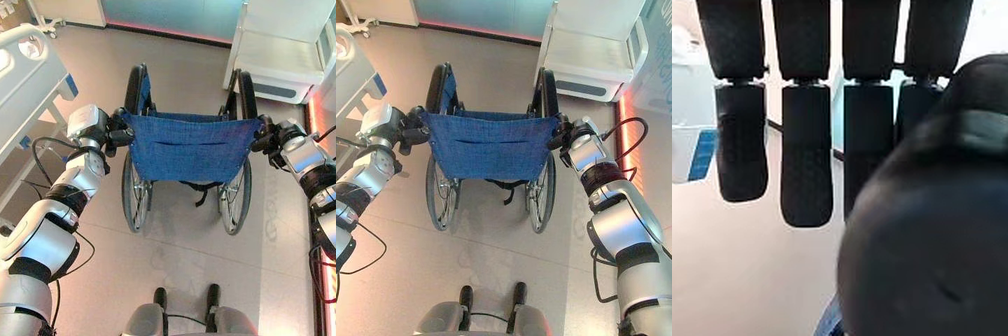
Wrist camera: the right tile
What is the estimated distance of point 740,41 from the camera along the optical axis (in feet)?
0.382

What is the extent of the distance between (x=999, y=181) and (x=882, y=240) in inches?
0.53

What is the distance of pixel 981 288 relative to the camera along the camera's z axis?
0.046m

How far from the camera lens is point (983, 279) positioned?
46 millimetres

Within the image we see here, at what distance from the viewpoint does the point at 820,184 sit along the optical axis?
0.132 metres

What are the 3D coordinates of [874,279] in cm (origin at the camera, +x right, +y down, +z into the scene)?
(0.4, 1.2, 5.0)

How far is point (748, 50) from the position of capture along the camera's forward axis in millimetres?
120

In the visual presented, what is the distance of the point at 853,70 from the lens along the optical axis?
122 mm

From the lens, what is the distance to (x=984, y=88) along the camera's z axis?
7.7cm

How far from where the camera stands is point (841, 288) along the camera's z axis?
0.053 metres

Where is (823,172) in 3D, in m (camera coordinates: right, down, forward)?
(-0.005, 0.001, 0.131)

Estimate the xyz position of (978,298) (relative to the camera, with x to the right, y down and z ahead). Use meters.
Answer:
(0.014, 0.013, 0.046)

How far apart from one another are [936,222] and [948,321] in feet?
0.034

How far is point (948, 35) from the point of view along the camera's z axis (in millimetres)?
114

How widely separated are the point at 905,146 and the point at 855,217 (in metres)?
0.012
